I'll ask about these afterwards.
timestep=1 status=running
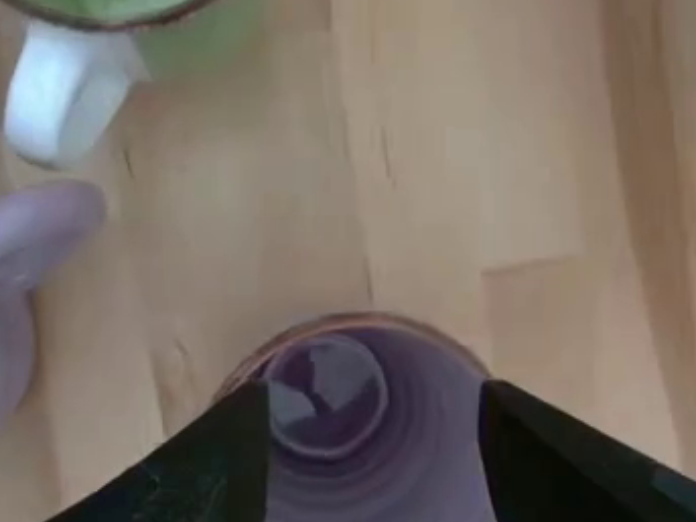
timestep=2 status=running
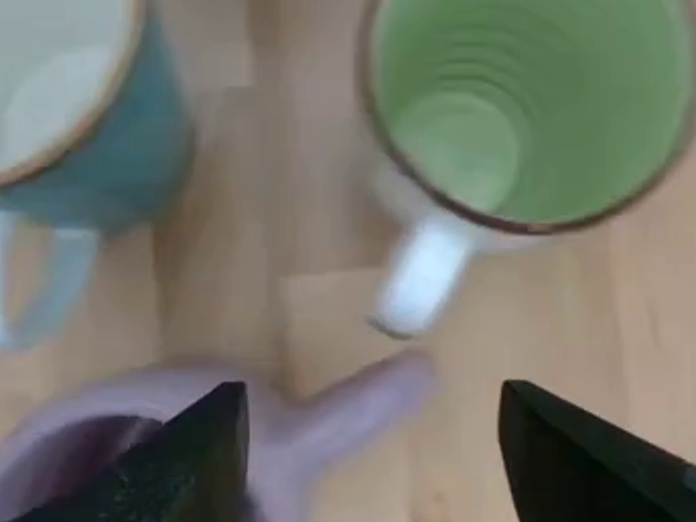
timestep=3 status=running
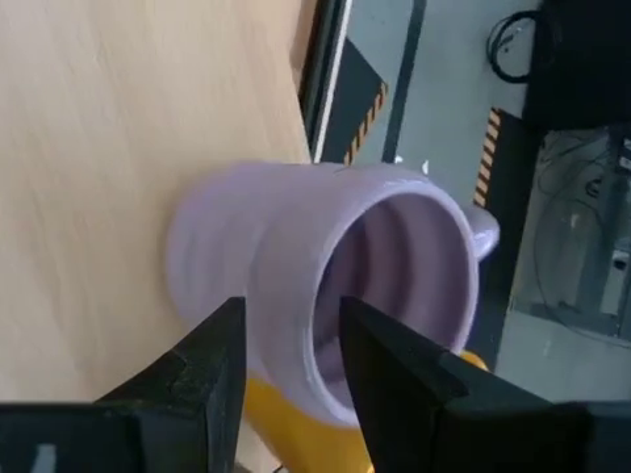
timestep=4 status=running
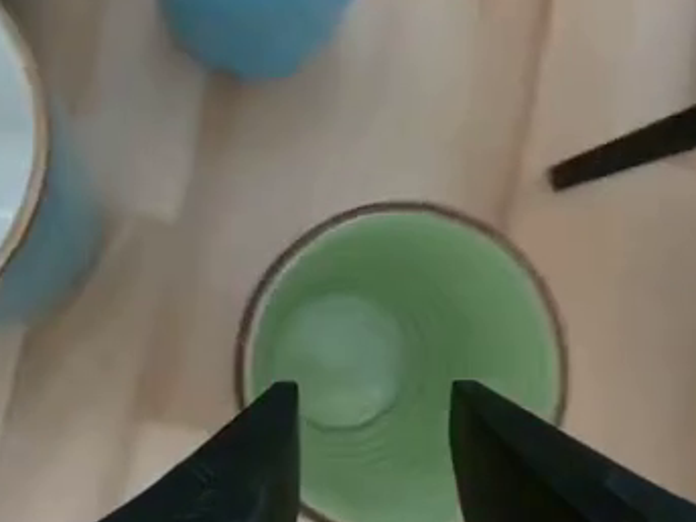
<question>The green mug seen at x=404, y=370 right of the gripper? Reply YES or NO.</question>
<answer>YES</answer>
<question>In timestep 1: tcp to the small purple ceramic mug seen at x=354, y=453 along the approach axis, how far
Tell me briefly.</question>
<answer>Around 12.4 cm to go.</answer>
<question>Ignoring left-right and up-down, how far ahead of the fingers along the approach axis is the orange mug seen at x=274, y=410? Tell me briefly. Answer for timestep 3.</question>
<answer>Around 7.5 cm forward.</answer>
